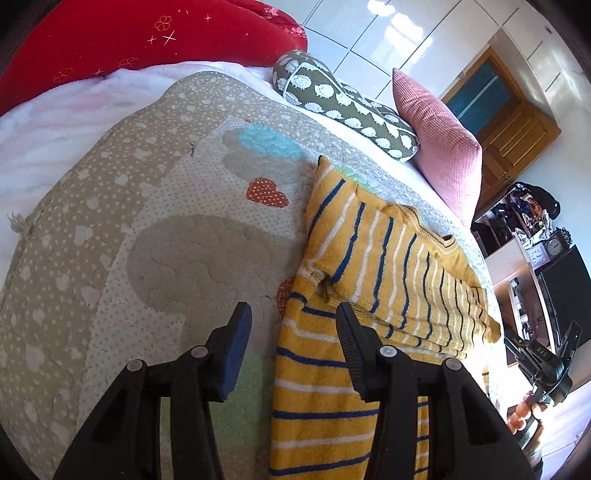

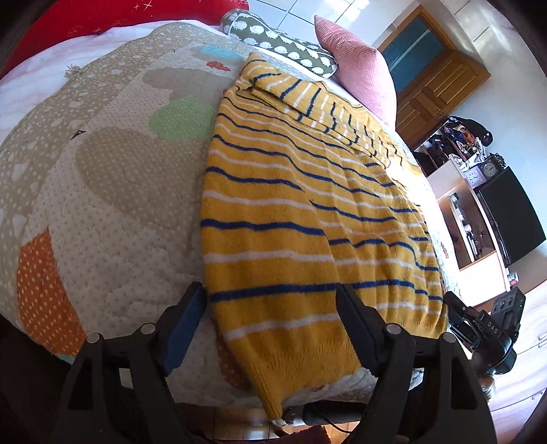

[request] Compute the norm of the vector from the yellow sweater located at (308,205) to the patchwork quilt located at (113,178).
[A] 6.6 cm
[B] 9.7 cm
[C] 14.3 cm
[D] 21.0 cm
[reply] [C] 14.3 cm
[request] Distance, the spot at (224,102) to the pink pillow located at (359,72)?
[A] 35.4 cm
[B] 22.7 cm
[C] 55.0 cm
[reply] [C] 55.0 cm
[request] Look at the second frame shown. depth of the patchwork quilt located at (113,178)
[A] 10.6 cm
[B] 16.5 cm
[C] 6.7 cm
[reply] [A] 10.6 cm
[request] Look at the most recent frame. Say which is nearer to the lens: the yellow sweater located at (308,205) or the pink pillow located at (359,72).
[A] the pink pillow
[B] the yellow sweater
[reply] [B] the yellow sweater
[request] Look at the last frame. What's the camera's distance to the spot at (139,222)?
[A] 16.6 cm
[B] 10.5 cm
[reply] [B] 10.5 cm
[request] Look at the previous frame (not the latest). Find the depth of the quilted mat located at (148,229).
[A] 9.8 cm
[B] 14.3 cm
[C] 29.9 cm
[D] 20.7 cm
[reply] [B] 14.3 cm
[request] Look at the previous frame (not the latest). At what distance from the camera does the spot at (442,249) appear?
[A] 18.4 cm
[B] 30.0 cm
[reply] [B] 30.0 cm
